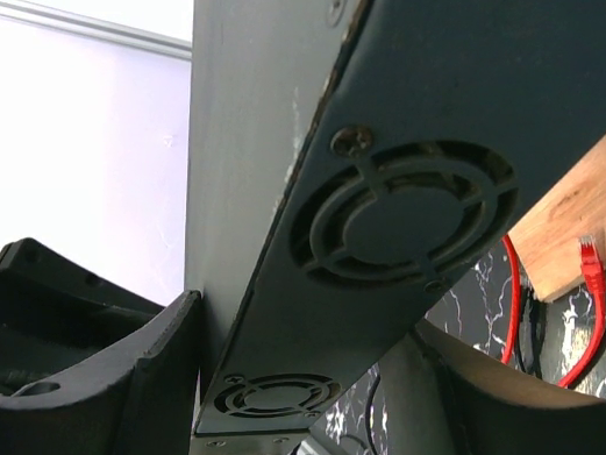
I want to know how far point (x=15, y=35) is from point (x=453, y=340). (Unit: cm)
99.4cm.
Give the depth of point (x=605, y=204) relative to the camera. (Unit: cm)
33.6cm.
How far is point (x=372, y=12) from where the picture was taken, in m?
0.044m.
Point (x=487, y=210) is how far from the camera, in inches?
2.8in.
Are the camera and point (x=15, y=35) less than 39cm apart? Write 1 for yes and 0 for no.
0
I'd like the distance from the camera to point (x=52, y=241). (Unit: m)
0.838m.
